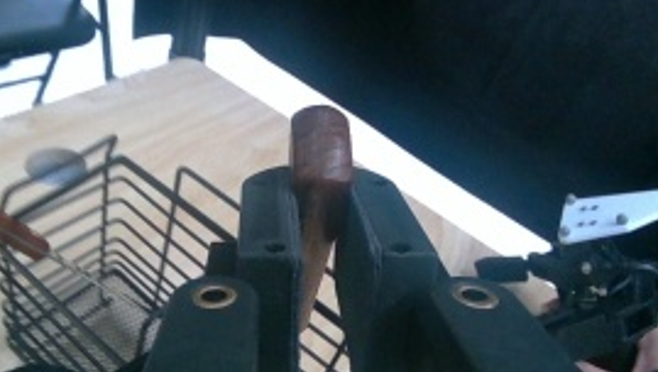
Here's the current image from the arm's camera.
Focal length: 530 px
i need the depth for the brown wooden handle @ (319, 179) 0.098 m.
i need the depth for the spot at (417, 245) 0.080 m.
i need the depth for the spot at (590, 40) 1.118 m.
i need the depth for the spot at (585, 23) 1.114 m.
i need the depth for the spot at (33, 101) 1.317 m.
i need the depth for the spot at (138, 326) 0.339 m.
